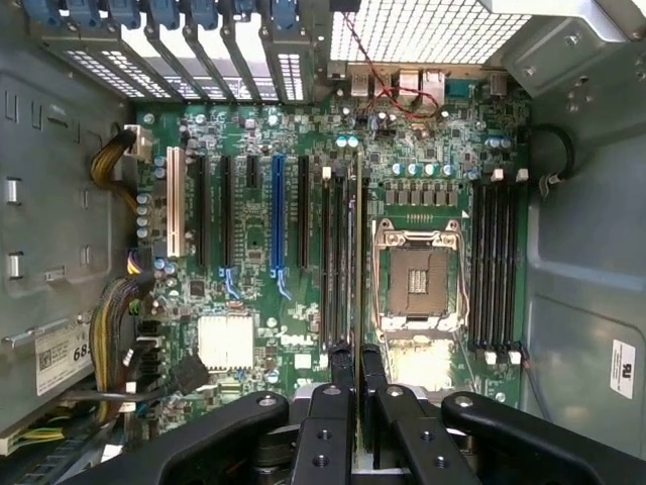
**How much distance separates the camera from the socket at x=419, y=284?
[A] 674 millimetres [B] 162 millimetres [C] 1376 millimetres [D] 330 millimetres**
[D] 330 millimetres

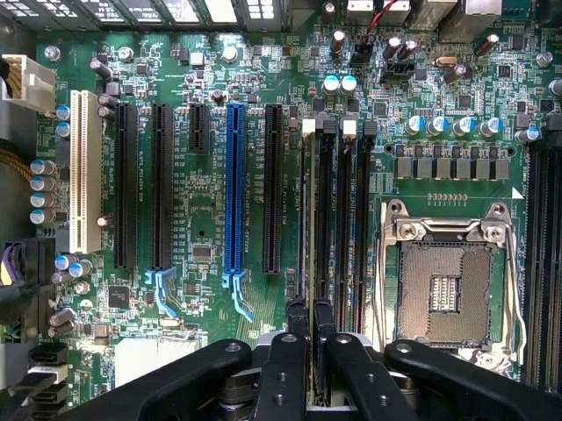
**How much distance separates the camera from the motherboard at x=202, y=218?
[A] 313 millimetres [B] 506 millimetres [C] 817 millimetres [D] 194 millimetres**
[D] 194 millimetres

